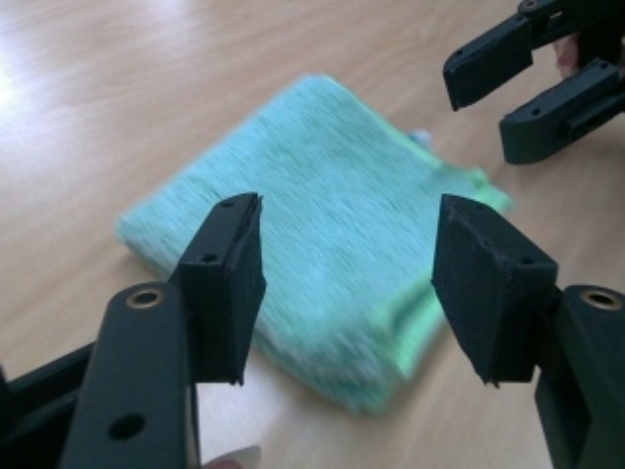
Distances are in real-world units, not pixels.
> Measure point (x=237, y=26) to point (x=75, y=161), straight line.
~16.7 centimetres
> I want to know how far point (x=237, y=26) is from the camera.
~31.7 centimetres
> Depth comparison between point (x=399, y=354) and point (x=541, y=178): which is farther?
point (x=541, y=178)
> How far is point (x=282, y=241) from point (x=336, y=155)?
~5.7 centimetres
